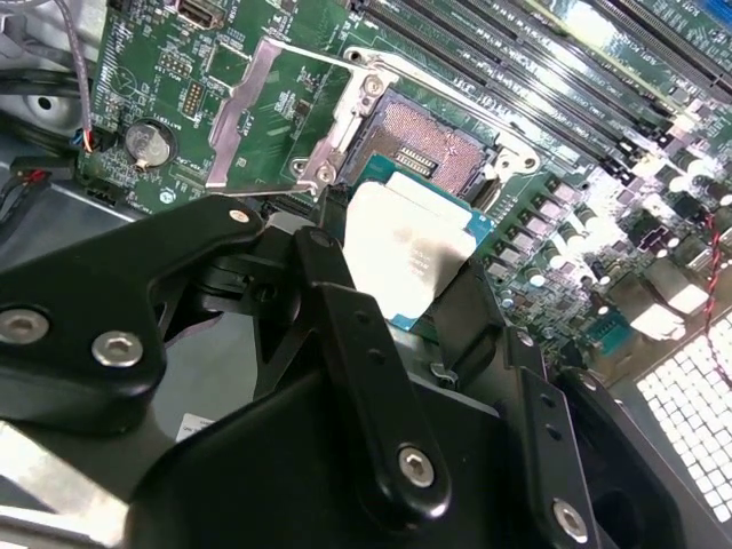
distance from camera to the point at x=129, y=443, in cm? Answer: Around 6.2 cm.
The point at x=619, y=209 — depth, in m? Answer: Around 0.227 m.
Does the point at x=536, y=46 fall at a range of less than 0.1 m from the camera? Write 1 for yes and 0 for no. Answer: 0
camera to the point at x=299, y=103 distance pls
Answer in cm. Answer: Around 20.1 cm.
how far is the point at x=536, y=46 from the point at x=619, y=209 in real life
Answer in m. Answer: Around 0.095 m.
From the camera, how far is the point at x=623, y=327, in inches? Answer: Around 10.2 in.
